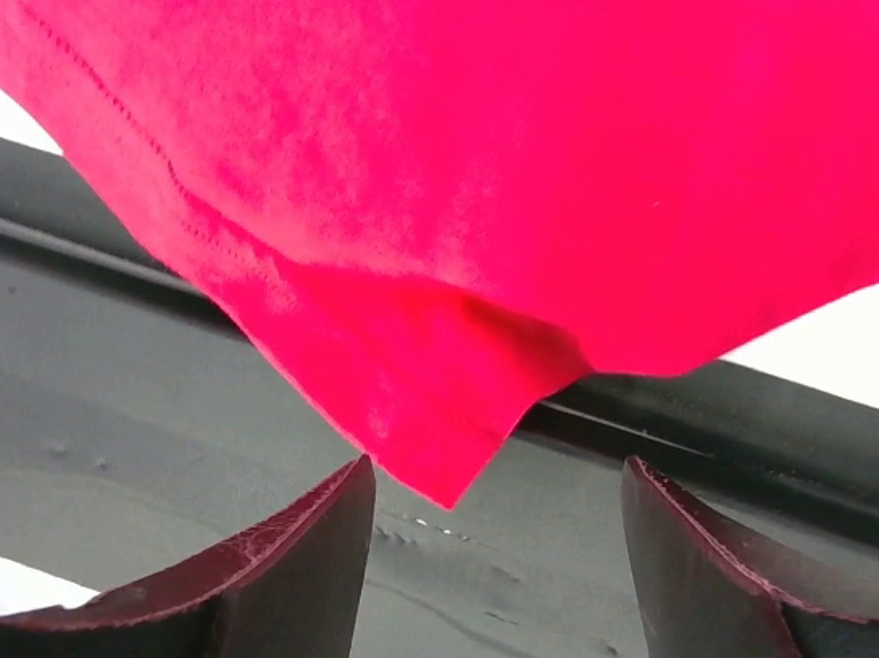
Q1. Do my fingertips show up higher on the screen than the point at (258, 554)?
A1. Yes.

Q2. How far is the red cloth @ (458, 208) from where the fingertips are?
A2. Around 0.06 m, I'd say.

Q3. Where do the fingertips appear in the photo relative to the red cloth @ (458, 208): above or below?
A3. The fingertips appear below the red cloth @ (458, 208) in the photo.

